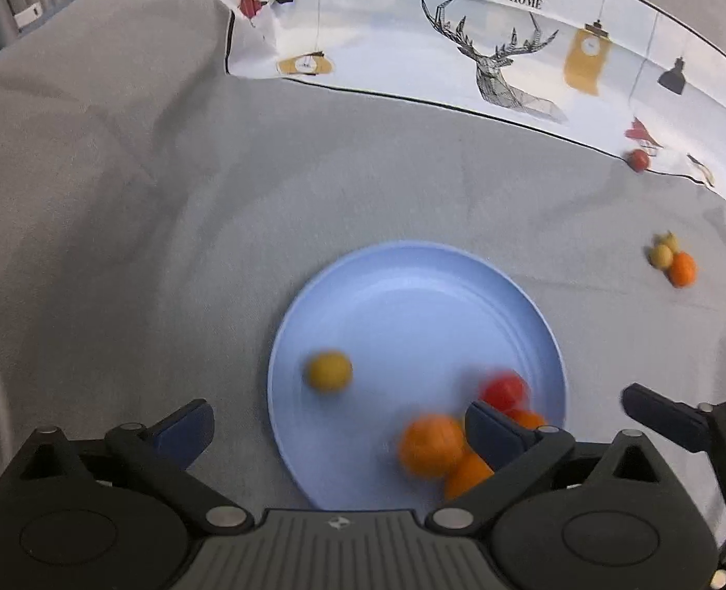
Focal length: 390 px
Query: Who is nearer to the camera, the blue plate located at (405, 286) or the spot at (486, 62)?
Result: The blue plate located at (405, 286).
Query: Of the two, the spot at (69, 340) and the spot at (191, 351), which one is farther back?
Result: The spot at (191, 351).
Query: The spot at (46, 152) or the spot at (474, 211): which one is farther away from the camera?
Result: The spot at (474, 211).
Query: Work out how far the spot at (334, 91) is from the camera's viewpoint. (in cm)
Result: Approx. 36.6 centimeters.
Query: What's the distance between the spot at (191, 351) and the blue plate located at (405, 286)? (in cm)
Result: Approx. 15.0 centimeters.
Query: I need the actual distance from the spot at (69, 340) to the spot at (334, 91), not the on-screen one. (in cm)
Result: Approx. 33.9 centimeters.
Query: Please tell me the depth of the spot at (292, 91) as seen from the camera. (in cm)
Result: Approx. 35.6 centimeters.
